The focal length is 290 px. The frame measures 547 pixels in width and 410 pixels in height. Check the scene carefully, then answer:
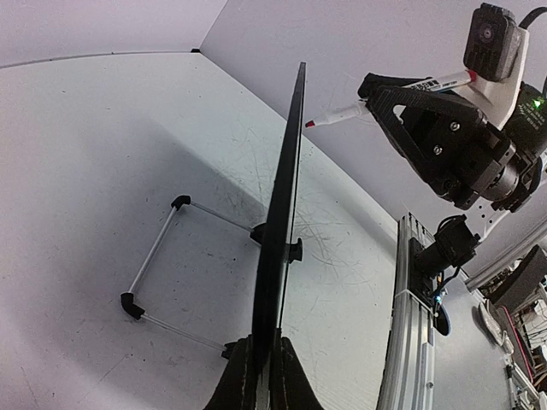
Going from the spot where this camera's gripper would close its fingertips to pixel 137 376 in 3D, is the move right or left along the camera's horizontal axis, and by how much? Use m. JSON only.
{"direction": "left", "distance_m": 0.103}

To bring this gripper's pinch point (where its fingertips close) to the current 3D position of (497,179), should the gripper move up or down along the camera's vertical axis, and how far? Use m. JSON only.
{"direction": "up", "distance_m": 0.070}

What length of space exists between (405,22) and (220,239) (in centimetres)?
61.7

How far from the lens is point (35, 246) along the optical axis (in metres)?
0.201

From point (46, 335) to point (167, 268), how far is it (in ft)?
0.447

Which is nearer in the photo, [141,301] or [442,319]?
[141,301]

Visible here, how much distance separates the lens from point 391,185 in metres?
0.687

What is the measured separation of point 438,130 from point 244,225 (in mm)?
267

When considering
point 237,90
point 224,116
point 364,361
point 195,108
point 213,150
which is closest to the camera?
point 364,361

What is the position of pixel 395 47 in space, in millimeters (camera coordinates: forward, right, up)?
(561, 296, 350)

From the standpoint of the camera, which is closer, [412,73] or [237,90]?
[412,73]

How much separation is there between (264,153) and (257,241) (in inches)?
8.70

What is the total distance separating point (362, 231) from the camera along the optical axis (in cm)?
55.9

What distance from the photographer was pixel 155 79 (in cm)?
50.9

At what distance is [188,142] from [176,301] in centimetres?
25.9

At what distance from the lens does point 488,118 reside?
0.168m

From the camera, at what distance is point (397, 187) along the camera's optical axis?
68.2 cm

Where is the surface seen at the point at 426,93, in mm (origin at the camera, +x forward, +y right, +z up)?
(158, 102, 68)

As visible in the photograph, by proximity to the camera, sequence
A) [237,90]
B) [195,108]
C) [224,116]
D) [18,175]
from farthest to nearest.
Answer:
[237,90]
[224,116]
[195,108]
[18,175]

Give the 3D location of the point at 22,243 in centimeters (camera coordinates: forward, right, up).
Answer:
(19.4, -21.6, -3.9)

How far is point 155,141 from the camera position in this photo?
39.2 centimetres

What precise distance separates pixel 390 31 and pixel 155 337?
28.18 inches

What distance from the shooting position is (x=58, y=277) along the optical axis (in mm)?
199

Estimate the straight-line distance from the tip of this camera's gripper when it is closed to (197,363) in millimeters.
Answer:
171

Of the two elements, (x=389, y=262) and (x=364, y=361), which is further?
(x=389, y=262)

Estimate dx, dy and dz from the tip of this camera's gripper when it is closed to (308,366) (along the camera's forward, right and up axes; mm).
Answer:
(187, 46, -132)

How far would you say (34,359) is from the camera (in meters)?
0.145
